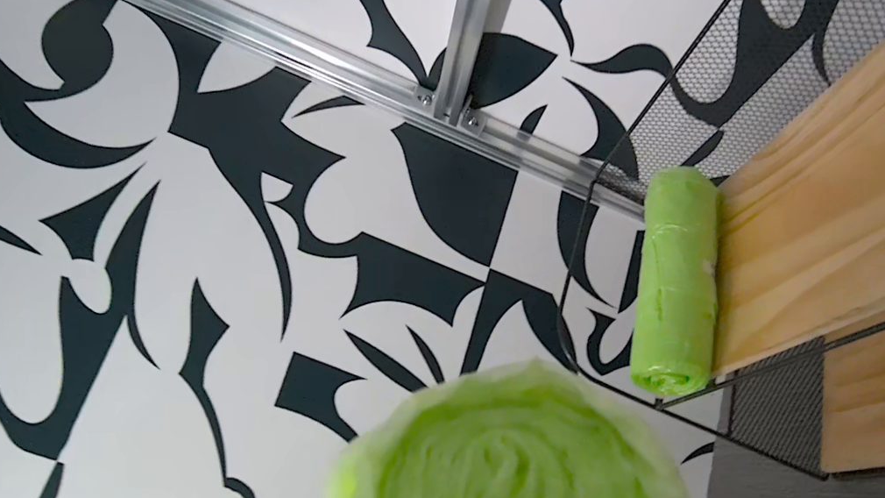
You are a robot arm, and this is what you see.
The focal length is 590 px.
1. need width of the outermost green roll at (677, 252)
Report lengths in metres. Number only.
0.049
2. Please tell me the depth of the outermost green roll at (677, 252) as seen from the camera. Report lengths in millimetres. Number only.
388
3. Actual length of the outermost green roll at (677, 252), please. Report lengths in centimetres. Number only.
15.0
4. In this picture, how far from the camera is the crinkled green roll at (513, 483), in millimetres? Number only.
77
